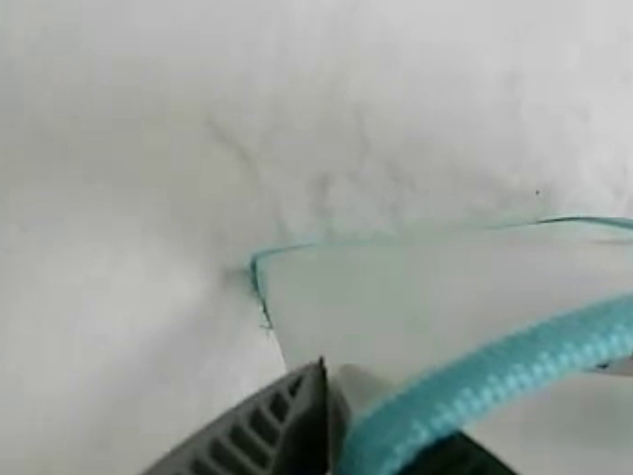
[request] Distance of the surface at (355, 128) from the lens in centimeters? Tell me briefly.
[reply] About 30.9 cm from the camera.
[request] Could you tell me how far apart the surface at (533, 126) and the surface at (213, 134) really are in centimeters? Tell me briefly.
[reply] Close to 12.0 cm.
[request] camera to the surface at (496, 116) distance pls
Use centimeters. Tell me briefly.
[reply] 30.8 cm, roughly.
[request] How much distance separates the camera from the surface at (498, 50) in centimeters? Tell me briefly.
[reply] 31.2 cm or so.
